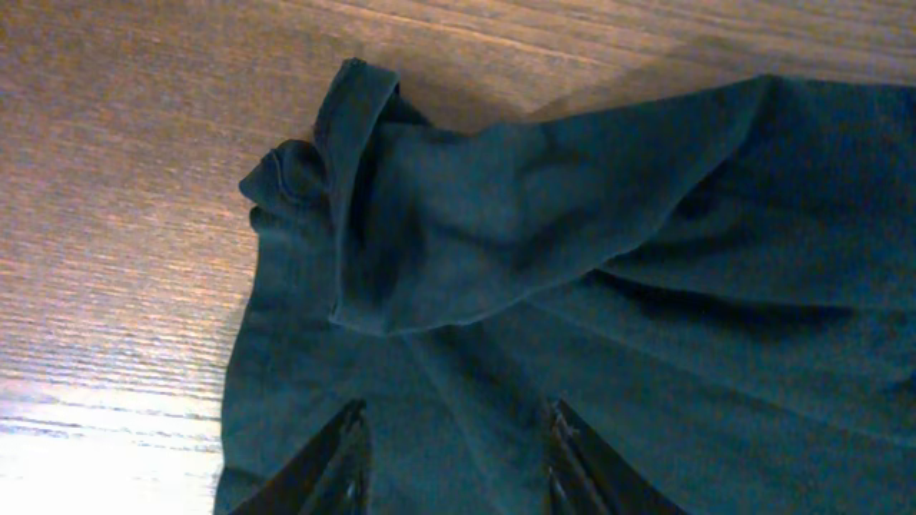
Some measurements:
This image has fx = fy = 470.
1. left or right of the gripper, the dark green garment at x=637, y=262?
right
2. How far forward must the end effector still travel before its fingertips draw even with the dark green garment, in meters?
0.072
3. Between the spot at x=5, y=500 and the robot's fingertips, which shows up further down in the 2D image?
the spot at x=5, y=500
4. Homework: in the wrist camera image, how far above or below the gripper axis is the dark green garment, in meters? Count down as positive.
-0.001
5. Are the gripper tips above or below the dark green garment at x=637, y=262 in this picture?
below
